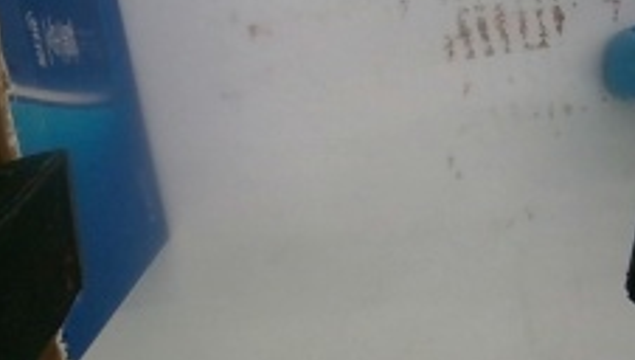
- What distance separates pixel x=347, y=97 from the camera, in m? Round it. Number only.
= 0.37
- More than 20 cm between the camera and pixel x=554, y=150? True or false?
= True.
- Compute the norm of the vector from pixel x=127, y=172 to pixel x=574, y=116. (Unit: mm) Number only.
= 265
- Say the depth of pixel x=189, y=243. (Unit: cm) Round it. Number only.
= 39
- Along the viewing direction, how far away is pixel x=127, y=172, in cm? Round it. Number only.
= 32
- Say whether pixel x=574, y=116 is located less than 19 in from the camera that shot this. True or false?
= True.
